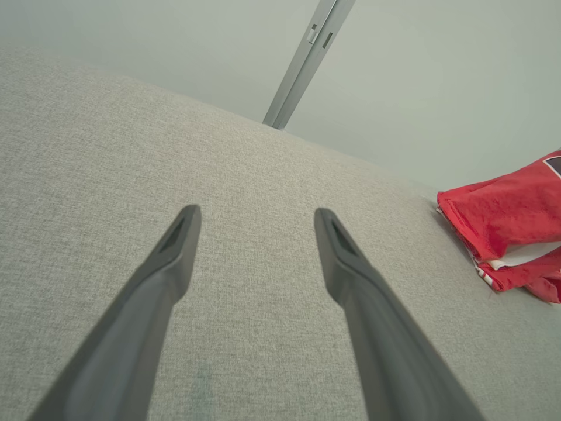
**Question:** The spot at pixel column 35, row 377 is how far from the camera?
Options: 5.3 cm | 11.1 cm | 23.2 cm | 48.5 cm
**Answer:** 11.1 cm

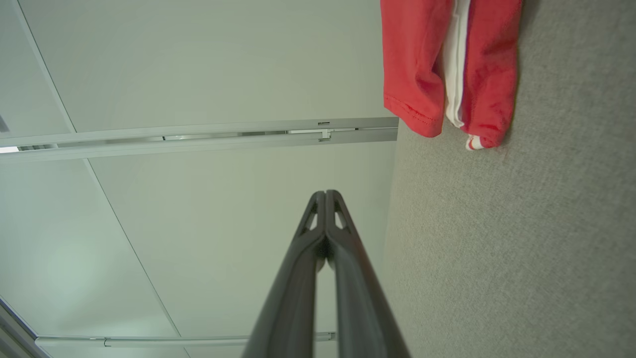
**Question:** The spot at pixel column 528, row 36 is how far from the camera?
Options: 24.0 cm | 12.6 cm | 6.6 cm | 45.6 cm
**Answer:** 12.6 cm

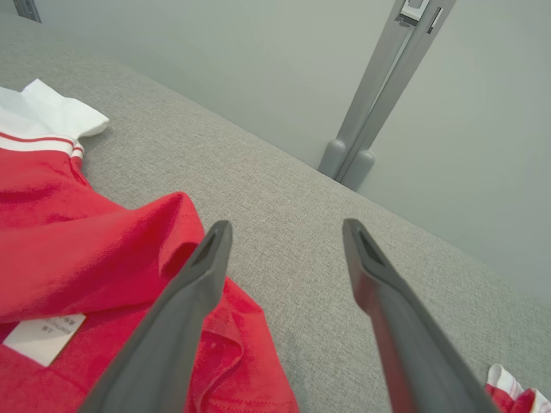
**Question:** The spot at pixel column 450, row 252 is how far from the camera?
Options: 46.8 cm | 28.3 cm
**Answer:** 28.3 cm

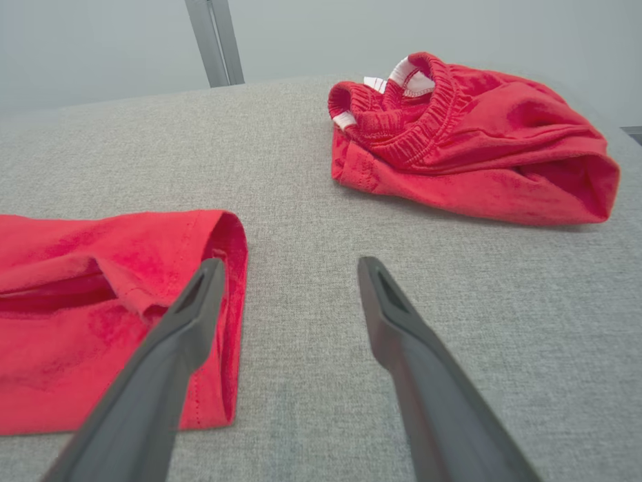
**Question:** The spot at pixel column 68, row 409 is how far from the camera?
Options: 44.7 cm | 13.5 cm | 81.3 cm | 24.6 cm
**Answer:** 13.5 cm

